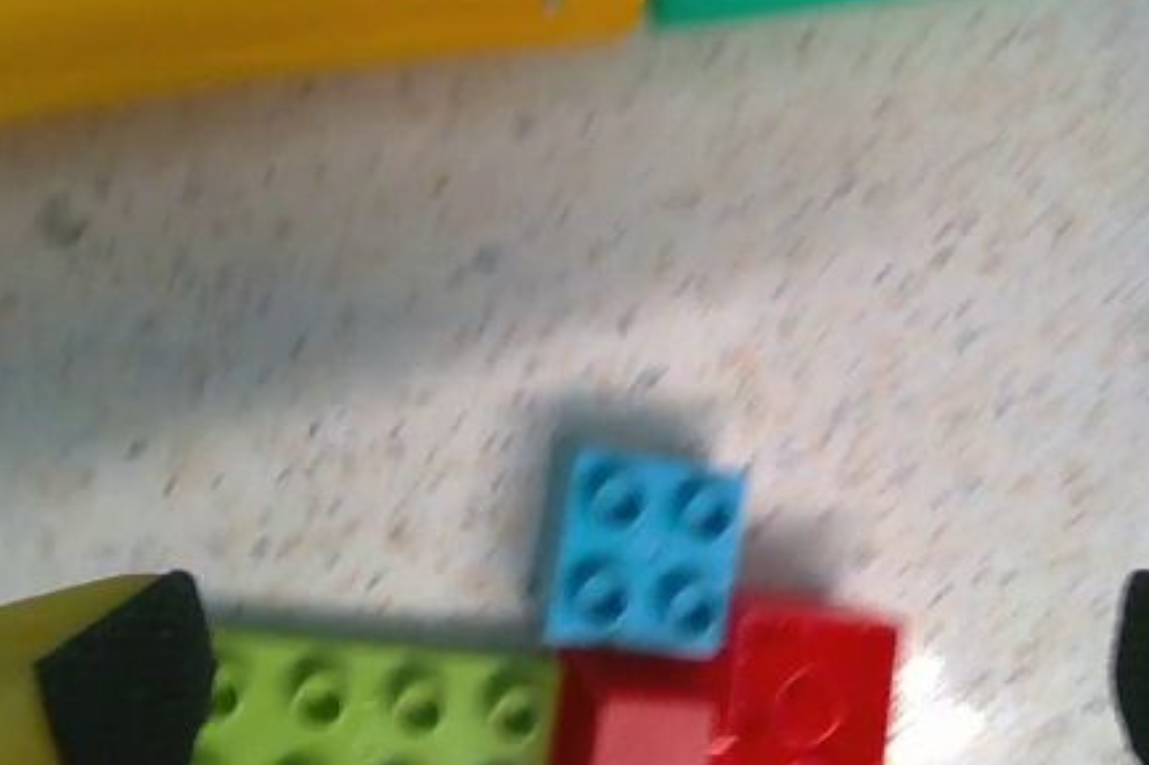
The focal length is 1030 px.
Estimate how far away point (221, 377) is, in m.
0.178
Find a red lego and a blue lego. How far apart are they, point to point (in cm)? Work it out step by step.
Red lego: pixel (803, 747), depth ≈ 17.8 cm
Blue lego: pixel (644, 549), depth ≈ 17.6 cm
Gap in the image plane ≈ 4.5 cm
Depth gap = 17.8 − 17.6 = 0.2 cm
Distance = √(gap in the image plane² + depth gap²) = √(4.5² + 0.2²) = 4.5 cm
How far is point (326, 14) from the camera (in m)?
0.157
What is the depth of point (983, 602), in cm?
21.5
